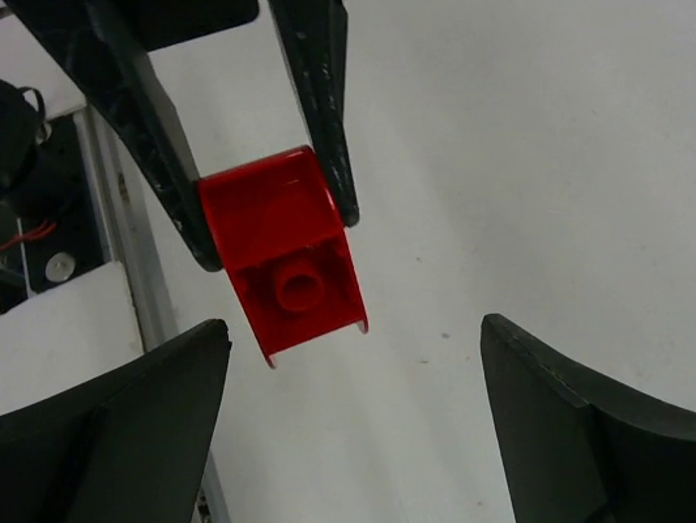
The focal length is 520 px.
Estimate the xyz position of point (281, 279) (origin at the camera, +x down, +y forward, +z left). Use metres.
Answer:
(0.005, 0.136, 0.017)

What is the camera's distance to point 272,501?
1.272 feet

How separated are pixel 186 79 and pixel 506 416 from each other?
1.802 feet

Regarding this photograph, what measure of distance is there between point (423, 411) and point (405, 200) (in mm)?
183

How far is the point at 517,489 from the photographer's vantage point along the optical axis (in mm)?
112

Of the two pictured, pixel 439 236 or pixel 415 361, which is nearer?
pixel 415 361

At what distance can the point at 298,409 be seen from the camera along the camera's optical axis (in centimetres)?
41.0

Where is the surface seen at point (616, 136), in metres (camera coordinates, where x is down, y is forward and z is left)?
(-0.112, 0.448, -0.241)

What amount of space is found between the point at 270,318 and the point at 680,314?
1.197 ft

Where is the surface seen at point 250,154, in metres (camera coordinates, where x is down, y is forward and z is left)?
(-0.105, 0.514, 0.096)

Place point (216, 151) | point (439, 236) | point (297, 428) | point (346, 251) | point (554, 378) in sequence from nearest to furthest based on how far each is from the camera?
point (554, 378), point (346, 251), point (297, 428), point (439, 236), point (216, 151)

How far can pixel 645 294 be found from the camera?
39.2 centimetres

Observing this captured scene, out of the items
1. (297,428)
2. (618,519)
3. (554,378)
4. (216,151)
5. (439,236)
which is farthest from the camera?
(216,151)

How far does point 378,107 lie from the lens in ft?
1.667

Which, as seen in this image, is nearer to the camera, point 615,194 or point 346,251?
point 346,251

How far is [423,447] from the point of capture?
382 mm

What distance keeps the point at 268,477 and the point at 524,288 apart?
24.9 cm

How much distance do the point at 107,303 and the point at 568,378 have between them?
46.0 centimetres

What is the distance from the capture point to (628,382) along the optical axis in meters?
0.371

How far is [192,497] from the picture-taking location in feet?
0.400

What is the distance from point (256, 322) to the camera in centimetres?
14.6

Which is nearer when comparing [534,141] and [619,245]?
[619,245]

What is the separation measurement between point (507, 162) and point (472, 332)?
16.0cm
